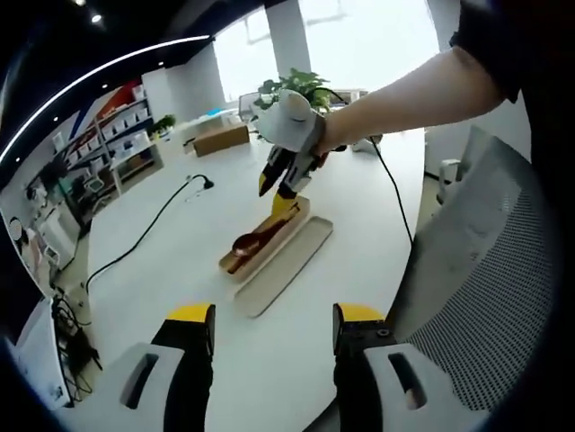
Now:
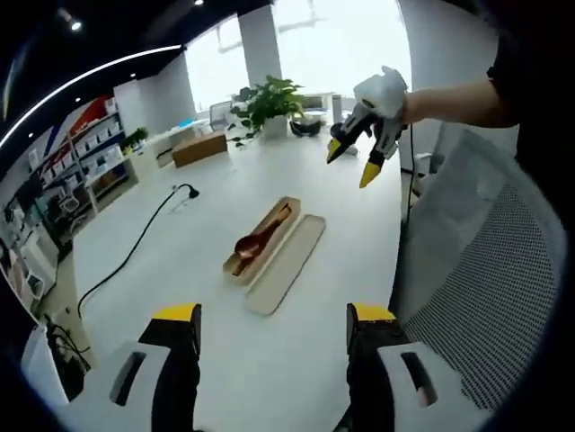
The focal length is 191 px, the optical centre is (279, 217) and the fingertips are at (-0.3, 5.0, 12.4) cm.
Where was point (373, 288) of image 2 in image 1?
[376, 291]
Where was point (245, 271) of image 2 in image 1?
[241, 269]
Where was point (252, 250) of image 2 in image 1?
[251, 249]
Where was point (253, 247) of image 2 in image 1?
[252, 245]
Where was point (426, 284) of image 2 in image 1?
[437, 292]
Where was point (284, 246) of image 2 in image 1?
[286, 246]
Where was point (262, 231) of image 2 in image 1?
[265, 230]
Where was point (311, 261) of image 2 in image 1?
[312, 263]
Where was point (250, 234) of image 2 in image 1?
[251, 232]
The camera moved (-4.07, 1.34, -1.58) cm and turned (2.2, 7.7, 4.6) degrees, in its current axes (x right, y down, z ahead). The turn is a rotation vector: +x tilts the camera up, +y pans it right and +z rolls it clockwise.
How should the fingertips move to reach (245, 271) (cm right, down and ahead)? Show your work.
In image 1: (241, 269)
Lens distortion: small
With the camera's turn undone = (241, 269) rotated by (-2.2, -7.7, -4.6) degrees = (218, 283)
Shift in x = 218 - 245 = -27 px
Pixels from centre = 218 - 279 = -61 px
Depth = (focal length * move right - pixels from centre * move ahead) / shift = (191 * (-4.07) - (-61) * (-1.58)) / (-27) = (-777.37 - 96.38) / (-27) = -873.75 / (-27) = 32.4 cm
Right of the camera ~ -5.9 cm
Down from the camera ~ 9.4 cm
Offset = (right, down, depth) - fingertips = (-5.9, 9.4, 32.4) - (-0.3, 5.0, 12.4) = (-5.6, 4.4, 20.0) cm
Is that point where the fingertips would close? no
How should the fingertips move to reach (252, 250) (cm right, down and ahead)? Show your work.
In image 1: (251, 249)
Lens distortion: small
With the camera's turn undone = (251, 249) rotated by (-2.2, -7.7, -4.6) degrees = (227, 261)
Shift in x = 227 - 252 = -25 px
Pixels from centre = 227 - 279 = -52 px
Depth = (focal length * move right - pixels from centre * move ahead) / shift = (191 * (-4.07) - (-52) * (-1.58)) / (-25) = (-777.37 - 82.16) / (-25) = -859.53 / (-25) = 34.4 cm
Right of the camera = (x - centre x) * depth / focal length = (252 - 279) * 34.4 / 191 = -4.9 cm
Down from the camera = (y - centre y) * depth / focal length = (250 - 217) * 34.4 / 191 = 5.9 cm
Offset = (right, down, depth) - fingertips = (-4.9, 5.9, 34.4) - (-0.3, 5.0, 12.4) = (-4.6, 0.9, 22.0) cm
Is that point where the fingertips would close? no
